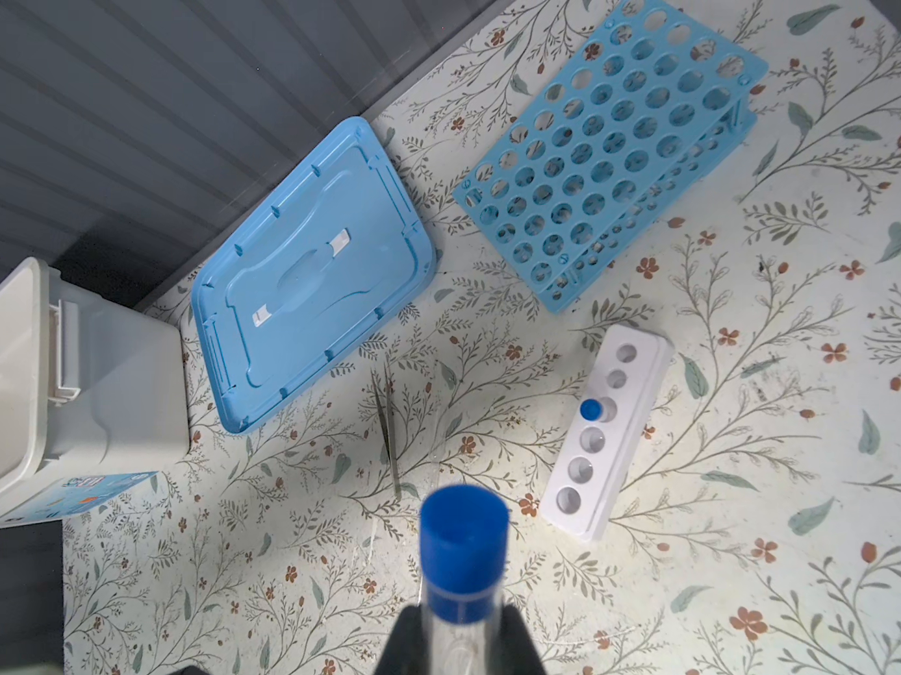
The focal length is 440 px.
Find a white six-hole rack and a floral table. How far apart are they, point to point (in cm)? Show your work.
White six-hole rack: pixel (622, 439), depth ≈ 30.0 cm
Floral table: pixel (872, 472), depth ≈ 27.5 cm
Offset in the image plane ≈ 15.0 cm
Depth offset = 30.0 - 27.5 = 2.5 cm
Straight-line distance = √(offset in the image plane² + depth offset²) = √(15.0² + 2.5²) = 15.2 cm
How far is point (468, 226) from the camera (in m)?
0.441
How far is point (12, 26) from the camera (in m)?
0.389
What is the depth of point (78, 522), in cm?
66.9
